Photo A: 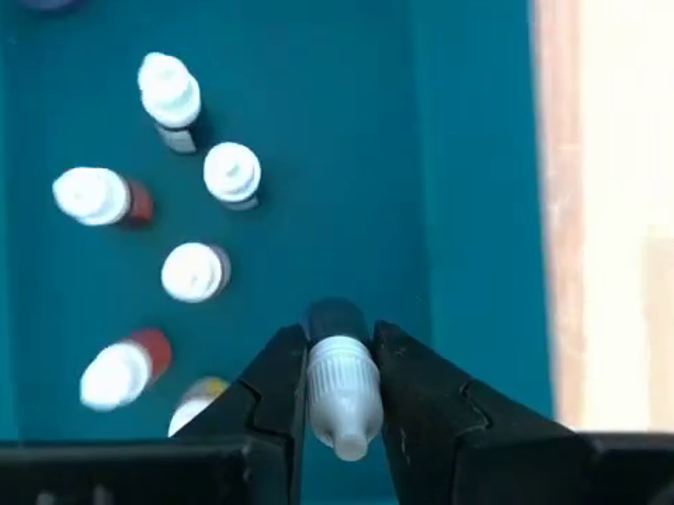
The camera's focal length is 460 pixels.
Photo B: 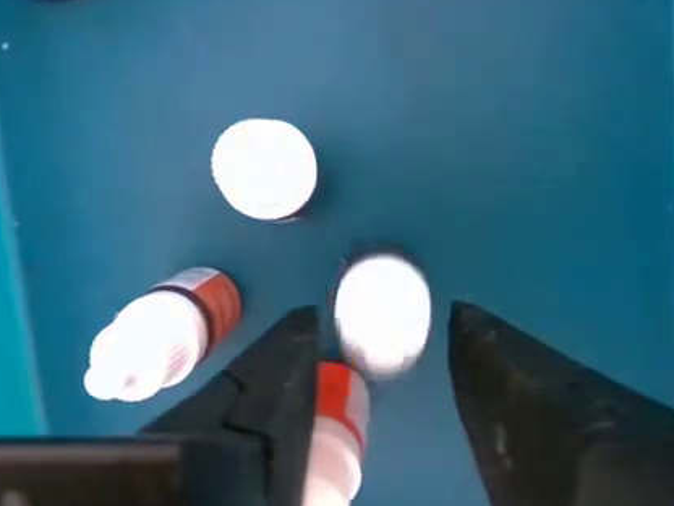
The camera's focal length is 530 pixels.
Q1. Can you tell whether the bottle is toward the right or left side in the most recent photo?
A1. Left.

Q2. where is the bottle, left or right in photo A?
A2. Left.

